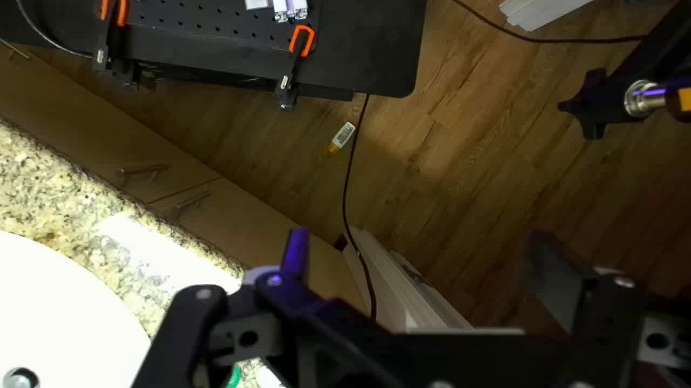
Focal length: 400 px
Estimate the distance between the camera and the surface at (605, 34).
[A] 74cm
[B] 156cm
[C] 17cm
[D] 35cm
B
what is distance of the surface at (462, 241) to the camera
[A] 159cm
[B] 82cm
[C] 42cm
A
How far from the camera would you say the surface at (330, 219) is?
[A] 756cm
[B] 259cm
[C] 151cm
[D] 442cm
C
Estimate how far from the lens the surface at (149, 70) is.
[A] 67cm
[B] 35cm
[C] 131cm
[D] 18cm
A
what depth is the surface at (578, 200) at
[A] 164cm
[B] 31cm
[C] 94cm
[D] 54cm
A
From where this photo was taken, how far away is the surface at (193, 98)?
[A] 140cm
[B] 68cm
[C] 33cm
[D] 287cm
A
